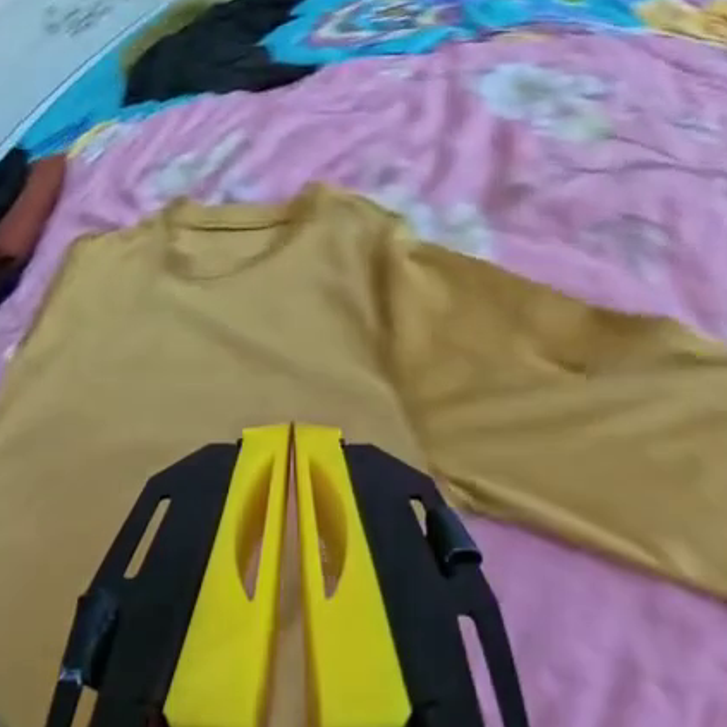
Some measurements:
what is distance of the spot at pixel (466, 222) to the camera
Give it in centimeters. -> The camera is 36.0 cm from the spot at pixel (466, 222).
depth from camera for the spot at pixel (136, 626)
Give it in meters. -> Close to 0.061 m.
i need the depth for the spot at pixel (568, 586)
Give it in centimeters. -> Approximately 19.9 cm.
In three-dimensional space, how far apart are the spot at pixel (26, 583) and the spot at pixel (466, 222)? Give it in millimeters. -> I'd say 444 mm.
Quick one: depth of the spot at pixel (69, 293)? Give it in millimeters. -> The spot at pixel (69, 293) sits about 473 mm away.
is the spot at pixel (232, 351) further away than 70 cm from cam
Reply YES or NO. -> NO
